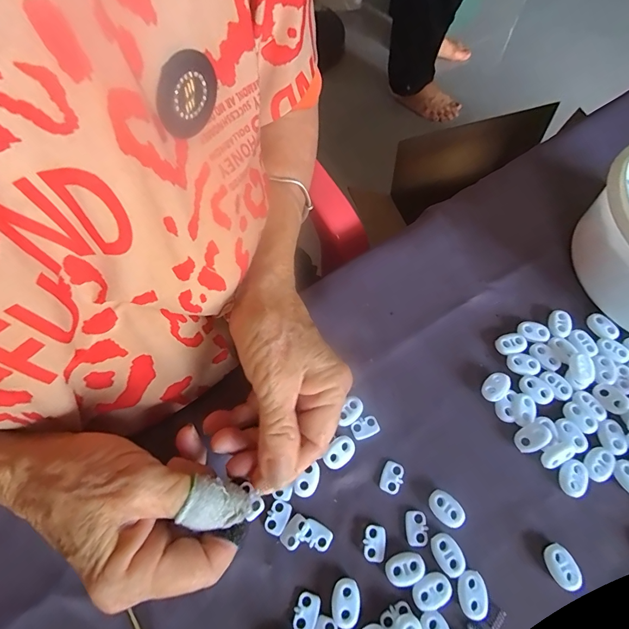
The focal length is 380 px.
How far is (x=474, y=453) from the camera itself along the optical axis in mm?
248

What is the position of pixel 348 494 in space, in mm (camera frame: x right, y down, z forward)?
(22, 114, 239)

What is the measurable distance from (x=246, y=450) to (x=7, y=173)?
6.74 inches

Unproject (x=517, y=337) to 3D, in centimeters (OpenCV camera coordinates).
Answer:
(15.1, 1.7, 27.9)

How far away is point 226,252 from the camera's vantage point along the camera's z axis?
20.9 cm

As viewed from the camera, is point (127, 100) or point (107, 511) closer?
point (127, 100)

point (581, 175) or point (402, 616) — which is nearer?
point (402, 616)

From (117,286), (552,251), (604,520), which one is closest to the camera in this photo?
(117,286)

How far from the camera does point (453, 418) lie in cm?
25.9

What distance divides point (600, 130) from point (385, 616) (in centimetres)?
47.2

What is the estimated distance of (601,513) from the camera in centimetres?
23.3

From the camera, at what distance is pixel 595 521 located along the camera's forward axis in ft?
0.758

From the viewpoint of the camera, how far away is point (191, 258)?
0.192m

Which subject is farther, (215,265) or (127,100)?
(215,265)

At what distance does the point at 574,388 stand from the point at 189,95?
0.967 feet

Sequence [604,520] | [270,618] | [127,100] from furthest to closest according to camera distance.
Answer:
[604,520], [270,618], [127,100]

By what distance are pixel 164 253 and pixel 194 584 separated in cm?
15.8

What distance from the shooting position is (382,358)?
0.279 meters

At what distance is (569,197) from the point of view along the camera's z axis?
34.3cm

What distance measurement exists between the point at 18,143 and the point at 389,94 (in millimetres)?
1223

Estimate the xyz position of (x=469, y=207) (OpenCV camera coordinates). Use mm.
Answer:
(141, -98, 343)

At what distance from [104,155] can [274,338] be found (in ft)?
0.374

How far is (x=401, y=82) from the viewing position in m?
1.109
